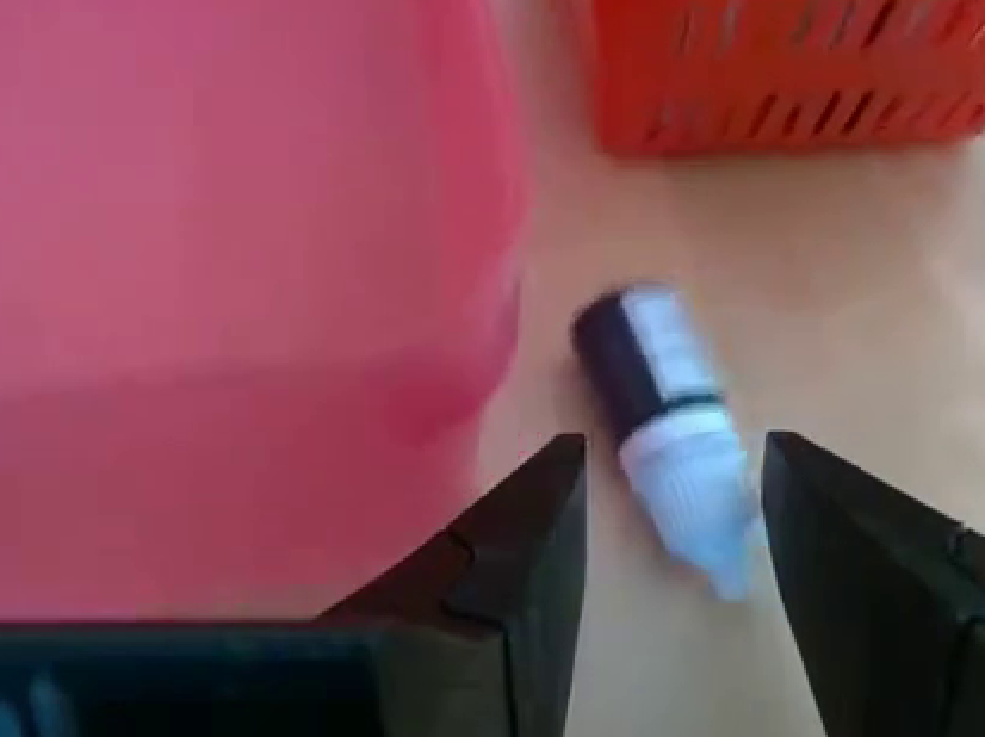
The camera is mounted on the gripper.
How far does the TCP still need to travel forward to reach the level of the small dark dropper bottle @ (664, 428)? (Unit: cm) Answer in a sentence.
In the pointing direction, the distance still to close between the jaws and the small dark dropper bottle @ (664, 428) is 0.7 centimeters.

